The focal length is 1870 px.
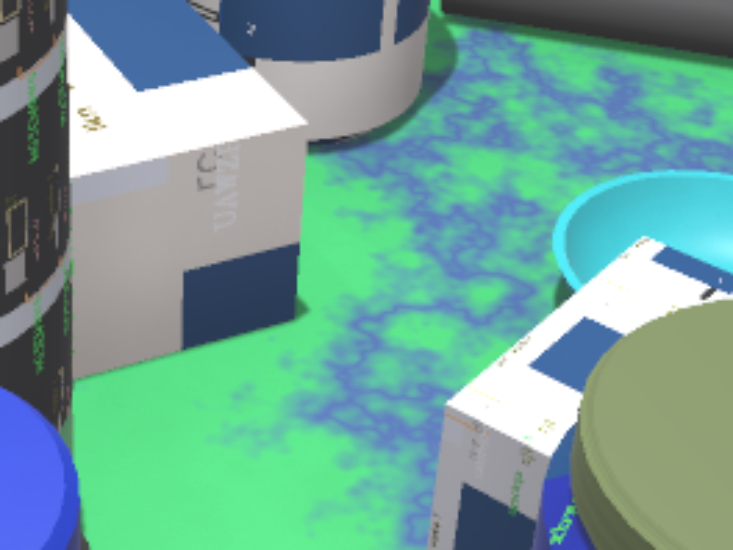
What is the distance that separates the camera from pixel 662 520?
288 millimetres

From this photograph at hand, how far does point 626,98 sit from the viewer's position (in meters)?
0.617

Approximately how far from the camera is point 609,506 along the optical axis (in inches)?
11.59

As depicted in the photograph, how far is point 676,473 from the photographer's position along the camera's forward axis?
29.7 cm

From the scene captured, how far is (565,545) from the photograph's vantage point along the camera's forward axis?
30.9cm

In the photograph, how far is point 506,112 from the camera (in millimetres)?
604

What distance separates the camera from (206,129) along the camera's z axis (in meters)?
0.461

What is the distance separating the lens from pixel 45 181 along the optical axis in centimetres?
35.7
